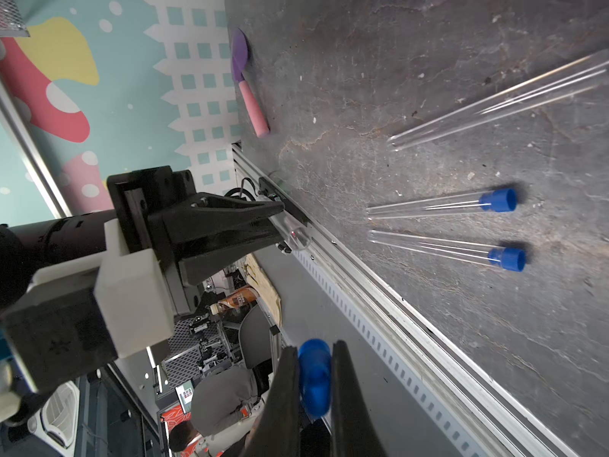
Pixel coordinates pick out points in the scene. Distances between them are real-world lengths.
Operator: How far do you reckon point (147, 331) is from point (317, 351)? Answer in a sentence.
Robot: Taking depth into account, point (147, 331) and point (317, 351) are 71 millimeters apart.
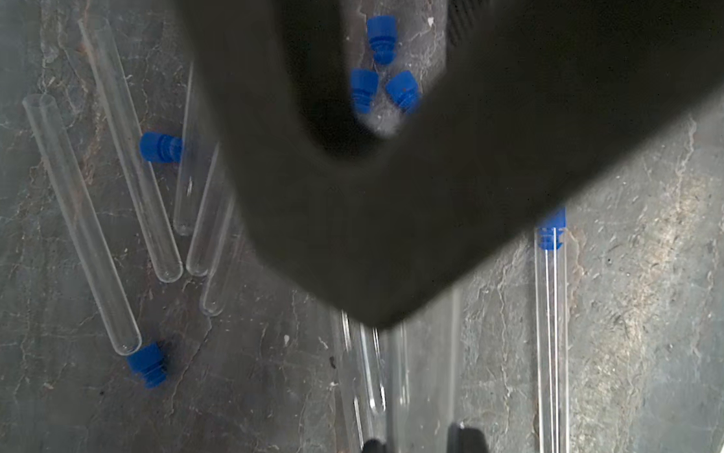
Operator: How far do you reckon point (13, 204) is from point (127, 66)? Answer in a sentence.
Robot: Taking depth into account, point (13, 204) and point (127, 66) are 105 millimeters apart.
